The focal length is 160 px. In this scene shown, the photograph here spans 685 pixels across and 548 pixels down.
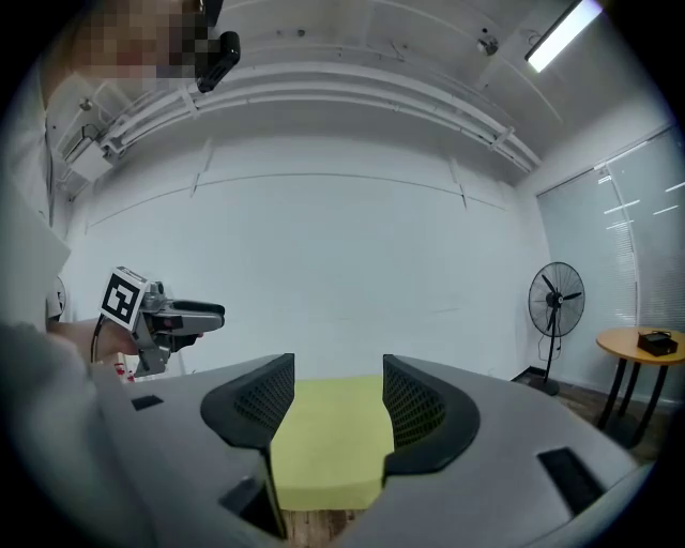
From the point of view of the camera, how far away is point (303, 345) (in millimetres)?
946

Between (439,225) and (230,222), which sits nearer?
(230,222)

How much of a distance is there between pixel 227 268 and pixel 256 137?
1.218 meters

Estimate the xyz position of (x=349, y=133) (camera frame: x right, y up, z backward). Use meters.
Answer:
(0.066, 1.315, -1.226)

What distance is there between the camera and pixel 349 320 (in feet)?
3.296

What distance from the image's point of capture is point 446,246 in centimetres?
116.7

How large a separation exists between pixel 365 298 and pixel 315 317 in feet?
1.128

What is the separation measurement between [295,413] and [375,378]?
0.454 meters

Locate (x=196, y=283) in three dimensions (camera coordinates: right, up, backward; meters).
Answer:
(-0.998, -0.061, -0.885)

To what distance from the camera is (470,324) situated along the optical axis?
3.649ft

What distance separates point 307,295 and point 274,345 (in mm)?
379

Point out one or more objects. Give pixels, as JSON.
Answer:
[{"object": "cloth", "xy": [328, 439]}]

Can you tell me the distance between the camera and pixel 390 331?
1.027 meters

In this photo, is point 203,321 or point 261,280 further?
point 261,280

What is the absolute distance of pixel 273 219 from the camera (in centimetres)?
100.9

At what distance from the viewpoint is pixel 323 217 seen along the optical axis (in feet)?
3.474

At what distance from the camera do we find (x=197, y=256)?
0.906 meters

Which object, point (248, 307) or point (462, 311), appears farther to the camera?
point (462, 311)
